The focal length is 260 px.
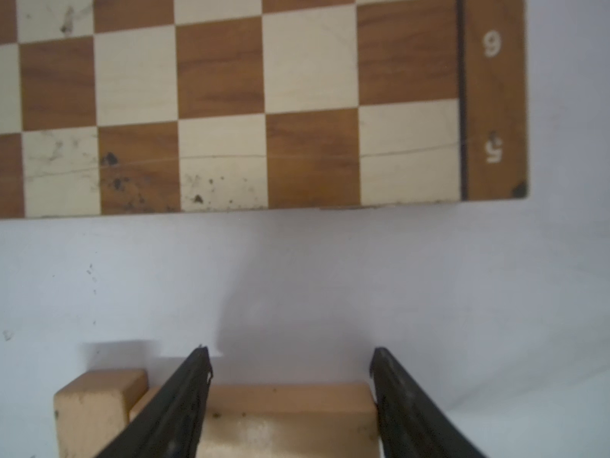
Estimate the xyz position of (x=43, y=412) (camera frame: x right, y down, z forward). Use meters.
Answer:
(-0.116, 0.076, 0.108)

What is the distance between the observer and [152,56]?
0.071 metres

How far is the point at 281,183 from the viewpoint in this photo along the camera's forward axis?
7.3 cm

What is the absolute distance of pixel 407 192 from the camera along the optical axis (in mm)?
72

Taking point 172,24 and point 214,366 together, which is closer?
point 172,24

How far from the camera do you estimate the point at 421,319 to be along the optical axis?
0.103 meters

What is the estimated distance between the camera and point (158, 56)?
0.234 ft

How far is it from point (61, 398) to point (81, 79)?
0.107m

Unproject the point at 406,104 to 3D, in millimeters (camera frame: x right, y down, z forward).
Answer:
(27, -32, 71)

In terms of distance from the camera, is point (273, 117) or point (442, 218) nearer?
point (273, 117)

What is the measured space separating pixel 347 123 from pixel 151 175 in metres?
0.059

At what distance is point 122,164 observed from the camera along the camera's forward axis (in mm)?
73

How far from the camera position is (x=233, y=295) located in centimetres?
10.4

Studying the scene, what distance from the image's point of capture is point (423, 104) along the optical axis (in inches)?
2.78

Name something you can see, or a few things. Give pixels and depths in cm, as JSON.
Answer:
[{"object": "pale block", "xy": [287, 412], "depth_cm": 9.2}]

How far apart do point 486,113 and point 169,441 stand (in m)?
0.114

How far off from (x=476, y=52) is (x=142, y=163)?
0.098m
